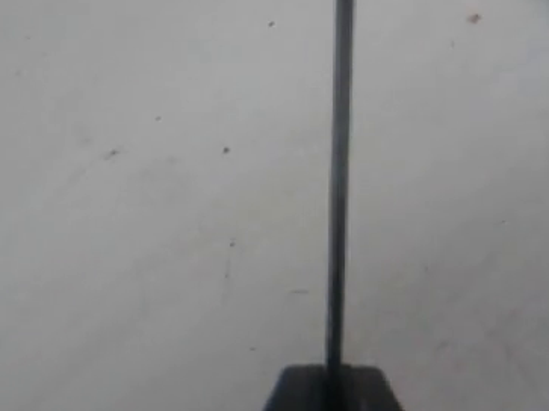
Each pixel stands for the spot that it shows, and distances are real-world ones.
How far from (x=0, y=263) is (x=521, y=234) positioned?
192 mm

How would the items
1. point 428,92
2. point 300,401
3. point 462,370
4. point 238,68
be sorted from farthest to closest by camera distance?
point 238,68 > point 428,92 > point 462,370 > point 300,401

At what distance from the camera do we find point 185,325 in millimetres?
266

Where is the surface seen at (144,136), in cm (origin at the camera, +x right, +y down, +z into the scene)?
(-4.9, -2.6, 28.7)

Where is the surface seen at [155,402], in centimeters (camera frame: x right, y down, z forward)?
(-4.2, 6.9, 26.4)

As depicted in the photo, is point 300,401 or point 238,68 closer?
point 300,401

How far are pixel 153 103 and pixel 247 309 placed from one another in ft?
0.29

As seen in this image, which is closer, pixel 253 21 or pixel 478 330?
pixel 478 330

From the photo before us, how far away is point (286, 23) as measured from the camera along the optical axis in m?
0.28

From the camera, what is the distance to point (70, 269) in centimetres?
28.3

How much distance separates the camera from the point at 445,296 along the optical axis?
0.800 feet

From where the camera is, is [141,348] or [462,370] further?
[141,348]

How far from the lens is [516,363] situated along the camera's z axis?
23.3 cm

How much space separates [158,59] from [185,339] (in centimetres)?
10.8

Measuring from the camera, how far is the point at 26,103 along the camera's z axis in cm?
30.4

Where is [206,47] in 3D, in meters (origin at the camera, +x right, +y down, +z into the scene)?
(-0.026, -0.060, 0.288)

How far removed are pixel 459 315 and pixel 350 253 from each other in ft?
0.14

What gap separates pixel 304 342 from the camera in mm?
253

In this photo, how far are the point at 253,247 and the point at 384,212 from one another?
0.05 metres

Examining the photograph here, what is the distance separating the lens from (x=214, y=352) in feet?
0.86

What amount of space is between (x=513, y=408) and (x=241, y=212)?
114mm

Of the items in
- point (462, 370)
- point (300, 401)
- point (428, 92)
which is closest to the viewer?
point (300, 401)

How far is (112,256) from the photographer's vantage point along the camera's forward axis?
0.28 meters
